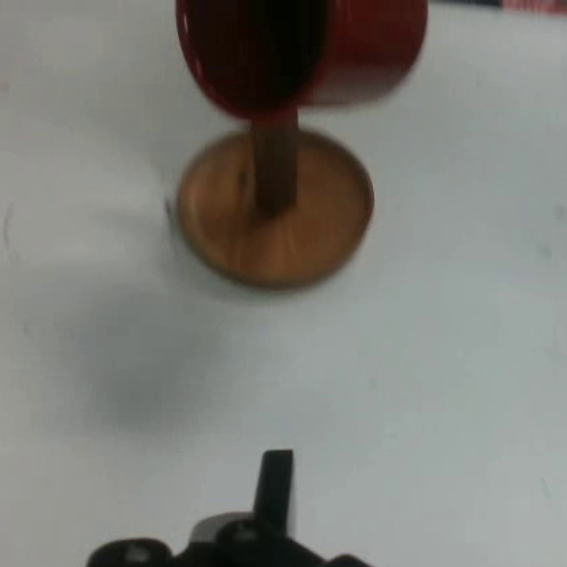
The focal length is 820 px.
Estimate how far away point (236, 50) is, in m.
0.435
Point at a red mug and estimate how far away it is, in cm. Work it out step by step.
Location: (263, 57)
Edge pixels: (186, 61), (415, 61)
Apparent size = 415 - 186 = 229 px
Physical size ~ 11.8 cm
Depth = focal length * physical size / apparent size = 820 * 11.8 / 229 = 42.3 cm
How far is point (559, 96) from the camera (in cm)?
71.0
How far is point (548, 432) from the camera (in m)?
0.531
